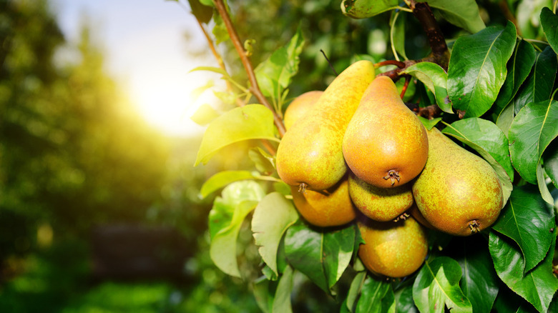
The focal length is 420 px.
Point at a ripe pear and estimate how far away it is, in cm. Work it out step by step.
Pixel: (323, 133)
Opposite edges: (295, 184), (363, 60)
Size in the image = √((363 − 295)² + (184 − 60)²) = 141 px
Physical size ≈ 10.8 cm
Depth = focal length × physical size ÷ size in the image = 420 × 10.8 ÷ 141 = 32.2 cm
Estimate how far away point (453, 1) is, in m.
0.352
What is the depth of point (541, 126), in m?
0.295
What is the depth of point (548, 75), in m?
0.326
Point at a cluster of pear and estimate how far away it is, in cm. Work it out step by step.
Pixel: (381, 170)
Opposite edges: (287, 110), (473, 232)
Size in the image = √((473 − 287)² + (232 − 110)²) = 222 px
Physical size ≈ 16.6 cm
Depth = focal length × physical size ÷ size in the image = 420 × 16.6 ÷ 222 = 31.4 cm
